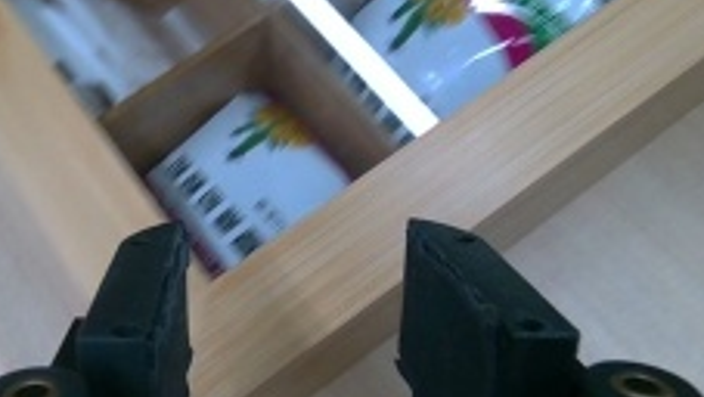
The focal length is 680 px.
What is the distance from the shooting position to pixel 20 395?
0.204 feet

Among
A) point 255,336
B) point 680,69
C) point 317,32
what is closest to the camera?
point 255,336

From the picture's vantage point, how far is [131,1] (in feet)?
0.740

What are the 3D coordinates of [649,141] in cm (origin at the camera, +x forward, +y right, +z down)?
(25.3, 10.1, -1.9)

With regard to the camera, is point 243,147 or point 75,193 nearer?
point 75,193

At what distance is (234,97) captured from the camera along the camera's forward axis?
19.5cm

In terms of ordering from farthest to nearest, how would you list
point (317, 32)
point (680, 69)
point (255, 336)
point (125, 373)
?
point (317, 32), point (680, 69), point (255, 336), point (125, 373)

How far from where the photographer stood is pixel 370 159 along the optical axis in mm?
180

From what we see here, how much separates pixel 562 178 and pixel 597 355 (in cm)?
7.7

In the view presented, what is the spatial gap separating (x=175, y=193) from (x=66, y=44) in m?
0.056

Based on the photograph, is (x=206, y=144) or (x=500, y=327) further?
(x=206, y=144)

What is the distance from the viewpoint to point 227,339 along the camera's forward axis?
136 mm

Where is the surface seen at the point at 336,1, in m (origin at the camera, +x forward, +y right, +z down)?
(0.197, -0.005, -0.056)

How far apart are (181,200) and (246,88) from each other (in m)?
0.039

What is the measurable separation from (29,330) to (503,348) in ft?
0.639

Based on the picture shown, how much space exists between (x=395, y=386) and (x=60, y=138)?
0.425 feet

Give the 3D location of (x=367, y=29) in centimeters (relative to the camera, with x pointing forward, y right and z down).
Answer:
(20.3, 0.3, -4.9)

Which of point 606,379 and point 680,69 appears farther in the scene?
point 680,69

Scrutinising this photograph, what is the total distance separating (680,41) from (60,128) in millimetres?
148

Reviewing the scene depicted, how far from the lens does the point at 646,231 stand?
0.805 feet

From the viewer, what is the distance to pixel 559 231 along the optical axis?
0.798 ft

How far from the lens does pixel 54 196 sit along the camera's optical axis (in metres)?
0.151

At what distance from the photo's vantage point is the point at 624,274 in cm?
23.9
